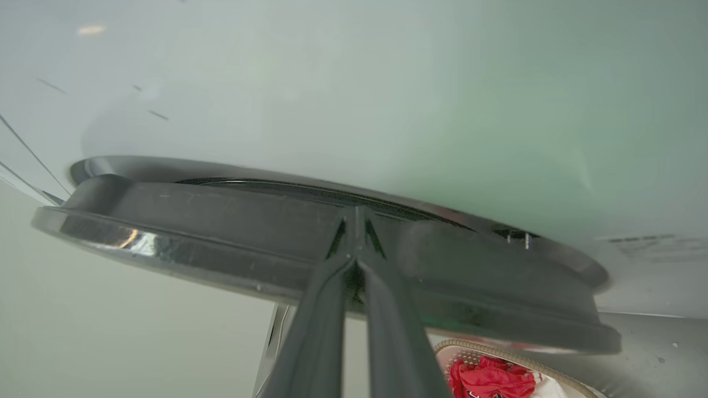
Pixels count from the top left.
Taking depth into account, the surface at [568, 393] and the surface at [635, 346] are 130 mm apart.
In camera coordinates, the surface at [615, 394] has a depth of 424 mm.
